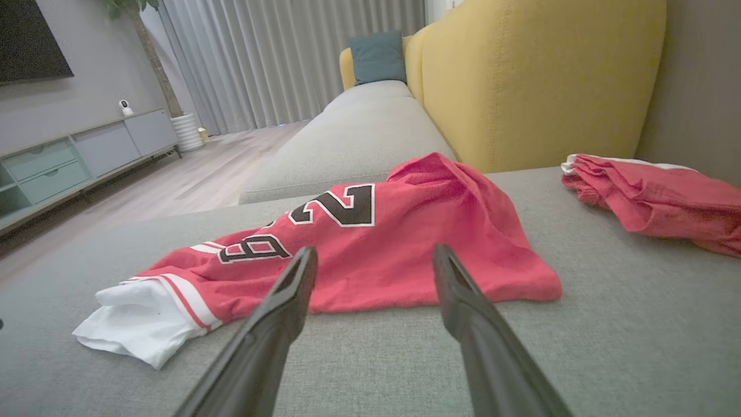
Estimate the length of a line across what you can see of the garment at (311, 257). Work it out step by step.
Real size: about 41.5 cm
Endpoints: (96, 294), (519, 222)
Size in pixels = sqrt((519 - 96)^2 + (294 - 222)^2) = 429 px
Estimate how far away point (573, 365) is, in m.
0.177
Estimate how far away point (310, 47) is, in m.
3.343
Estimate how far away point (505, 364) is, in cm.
6.3
